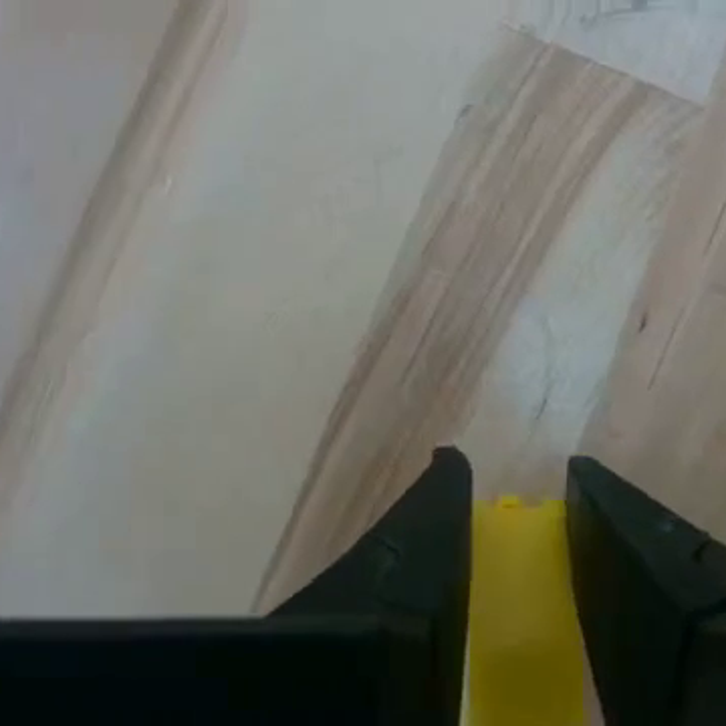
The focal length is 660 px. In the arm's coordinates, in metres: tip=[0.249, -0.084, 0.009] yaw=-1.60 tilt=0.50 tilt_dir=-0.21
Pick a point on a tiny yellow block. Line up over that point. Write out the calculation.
Tiny yellow block: pixel (515, 529)
Going straight down, the gripper lands at: (509, 482)
Gap right in the picture ≈ -0.003 m
Gap up in the picture ≈ -0.007 m
Picture right, in the arm's axes = (cos(yaw), sin(yaw)) = (cos(-1.60), sin(-1.60)) = (-0.029, -1.000)
Picture up, in the arm's axes = (-sin(yaw), cos(yaw)) = (1.000, -0.029)
Move = gap right × picture right + gap up × picture up = -0.003 × (-0.029, -1.000) + (-0.007) × (1.000, -0.029) = (-0.007, 0.003) m
New position = tip + move = (0.249, -0.084) + (-0.007, 0.003) = (0.242, -0.081) m
Length of the move = √((-0.007)² + 0.003²) = 0.008 m
Lined up before moving (within 0.02 m)? 0.008 < 0.02, so yes
